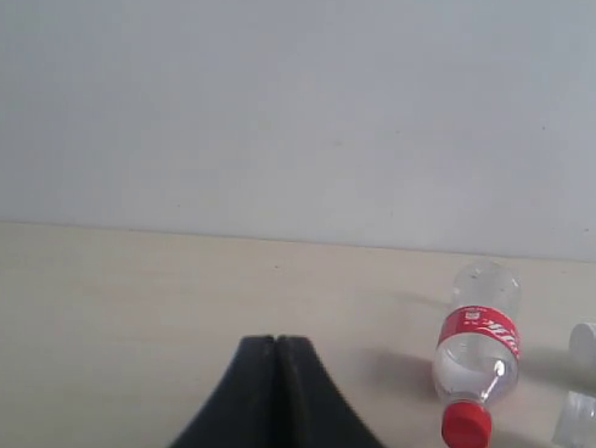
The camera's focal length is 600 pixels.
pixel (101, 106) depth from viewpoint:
63 centimetres.
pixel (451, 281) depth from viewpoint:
68 centimetres.
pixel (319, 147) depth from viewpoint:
67 centimetres.
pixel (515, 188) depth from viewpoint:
72 centimetres.
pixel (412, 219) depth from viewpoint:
73 centimetres.
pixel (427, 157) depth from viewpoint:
69 centimetres.
